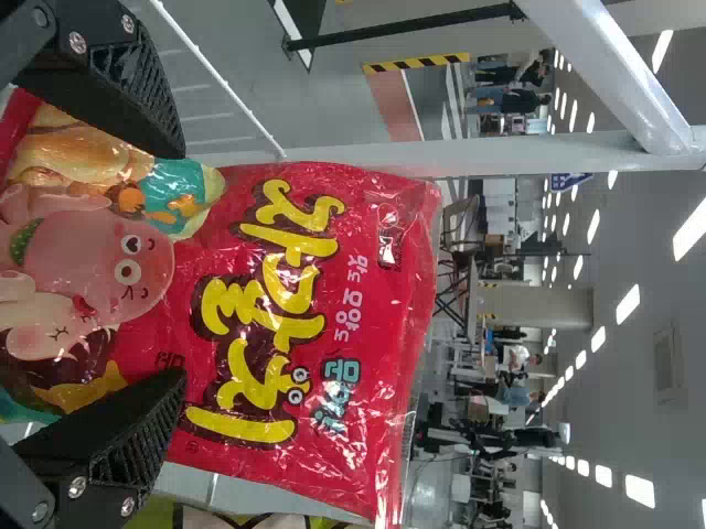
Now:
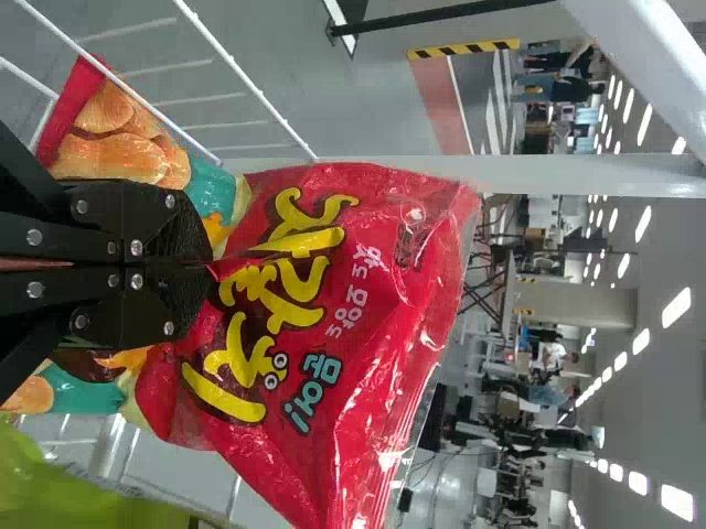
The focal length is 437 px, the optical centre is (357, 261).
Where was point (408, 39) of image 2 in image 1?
[364, 53]
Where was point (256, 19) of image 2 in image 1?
[211, 33]
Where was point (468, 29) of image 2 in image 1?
[418, 43]
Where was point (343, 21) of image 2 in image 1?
[298, 36]
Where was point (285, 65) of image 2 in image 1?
[241, 79]
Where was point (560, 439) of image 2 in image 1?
[530, 437]
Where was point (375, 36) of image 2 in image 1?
[331, 51]
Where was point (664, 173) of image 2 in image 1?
[604, 150]
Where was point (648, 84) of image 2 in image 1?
[583, 62]
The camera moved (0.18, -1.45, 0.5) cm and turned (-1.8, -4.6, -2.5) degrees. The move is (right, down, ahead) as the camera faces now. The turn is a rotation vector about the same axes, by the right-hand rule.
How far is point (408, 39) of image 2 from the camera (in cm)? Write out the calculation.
Same point in image 1: (364, 53)
Lens distortion: small
Without the rotation = (364, 53) rotated by (1.8, 4.6, 2.5) degrees = (409, 36)
Shift in y = 36 - 39 = -3 px, too small to triangulate
Depth by eye ≈ 302.3 cm
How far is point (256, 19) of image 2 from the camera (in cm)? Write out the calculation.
Same point in image 1: (211, 33)
Lens distortion: small
Without the rotation = (211, 33) rotated by (1.8, 4.6, 2.5) degrees = (257, 15)
Shift in y = 15 - 19 = -4 px, too small to triangulate
Depth by eye ≈ 170.4 cm
